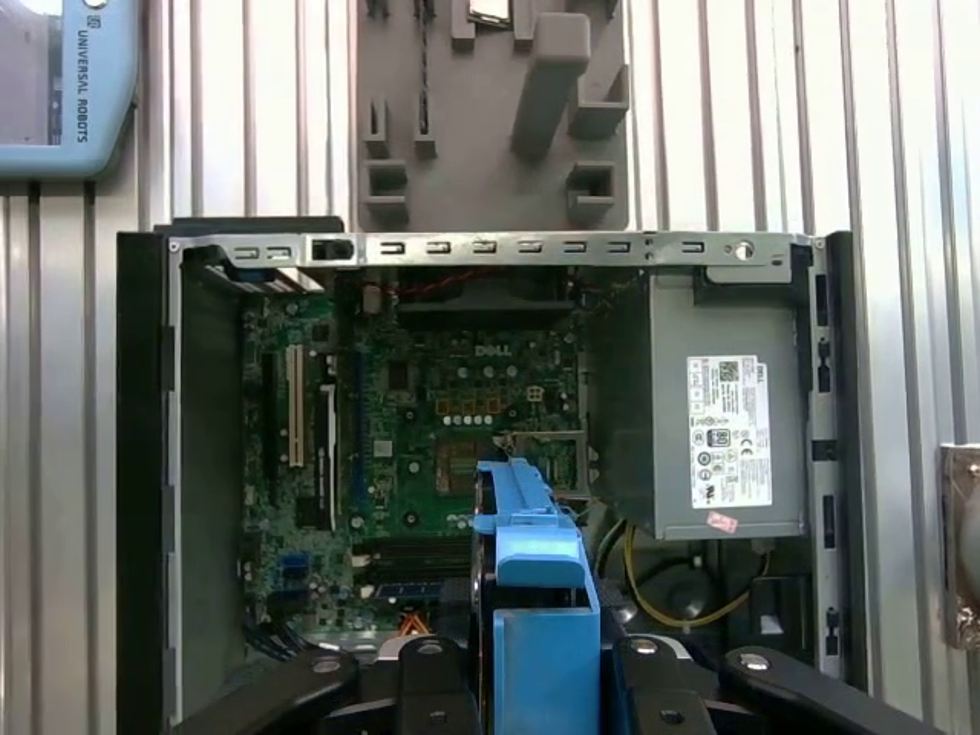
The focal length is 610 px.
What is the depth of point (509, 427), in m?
0.443
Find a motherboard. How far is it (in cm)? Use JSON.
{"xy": [446, 415], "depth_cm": 43.5}
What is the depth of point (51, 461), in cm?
44.5
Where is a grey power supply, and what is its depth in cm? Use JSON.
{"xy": [705, 415], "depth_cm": 31.1}
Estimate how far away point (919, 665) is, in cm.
47.8
